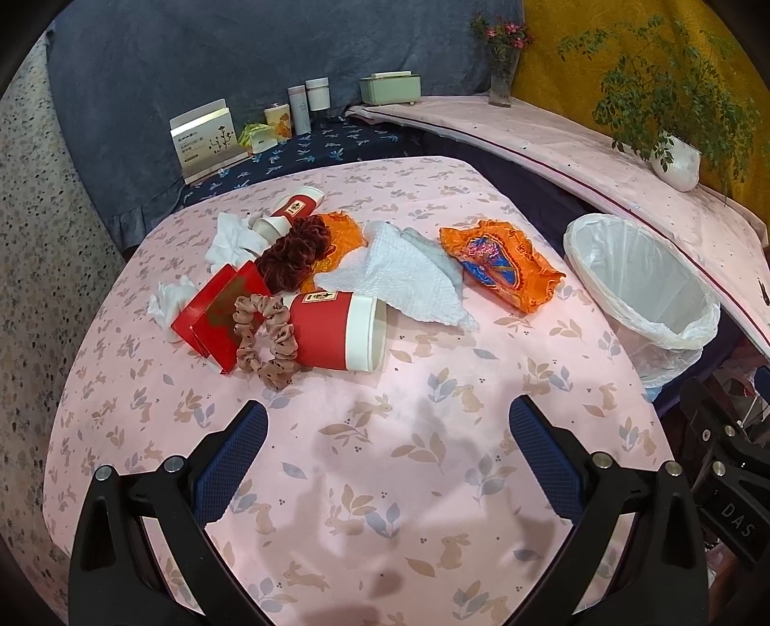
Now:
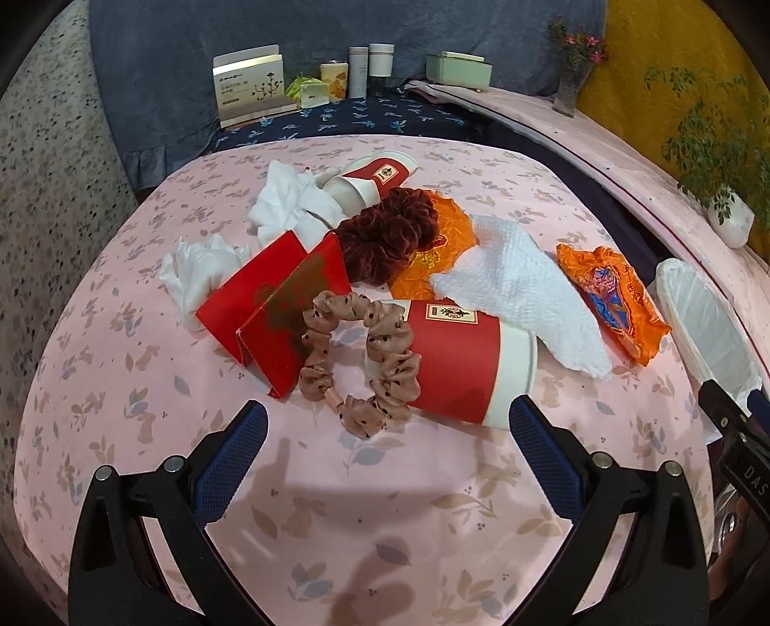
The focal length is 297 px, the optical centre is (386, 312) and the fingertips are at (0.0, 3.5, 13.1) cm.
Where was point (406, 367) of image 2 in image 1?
[282, 332]
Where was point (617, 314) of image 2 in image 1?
[500, 274]
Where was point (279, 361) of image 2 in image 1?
[223, 349]
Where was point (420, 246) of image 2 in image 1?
[317, 257]
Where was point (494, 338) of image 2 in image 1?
[345, 306]
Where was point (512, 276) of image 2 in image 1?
[376, 263]
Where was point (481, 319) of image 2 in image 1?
[338, 295]
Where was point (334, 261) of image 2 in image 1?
[253, 278]
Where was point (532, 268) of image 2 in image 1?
[393, 253]
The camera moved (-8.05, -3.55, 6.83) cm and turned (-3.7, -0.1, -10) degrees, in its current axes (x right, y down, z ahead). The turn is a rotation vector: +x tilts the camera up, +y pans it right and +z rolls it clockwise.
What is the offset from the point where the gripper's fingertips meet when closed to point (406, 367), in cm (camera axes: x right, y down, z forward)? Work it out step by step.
Match in image 1: (282, 332)
Lens distortion: small
Without the rotation = (282, 332) rotated by (3.7, 0.1, 10) degrees = (282, 295)
Shift in x = 282 - 406 = -124 px
Pixels from centre = 282 - 386 = -104 px
Depth = (focal length · move right - pixels from centre · move ahead) / shift = (297 · (-8.05) - (-104) · 6.83) / (-124) = (-2390.85 - (-710.32)) / (-124) = -1680.53 / (-124) = 13.6 cm
Right of the camera = (x - centre x) · depth / focal length = (406 - 386) · 13.6 / 297 = 0.9 cm
Down from the camera = (y - centre y) · depth / focal length = (367 - 312) · 13.6 / 297 = 2.5 cm
From the fingertips = (right, down, depth) - fingertips = (0.9, 2.5, 13.6) - (0.0, 3.5, 13.1) = (0.9, -1.0, 0.5) cm
Between the fingers? maybe
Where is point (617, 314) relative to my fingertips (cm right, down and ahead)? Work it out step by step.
Match in image 1: (500, 274)
Lens distortion: too large to triangulate
Estimated depth ≈ 19.4 cm
Right of the camera ≈ 19.5 cm
Down from the camera ≈ 0.2 cm
From the fingertips = (right, down, depth) - fingertips = (19.5, 0.2, 19.4) - (0.0, 3.5, 13.1) = (19.5, -3.3, 6.3) cm
Between the fingers? no
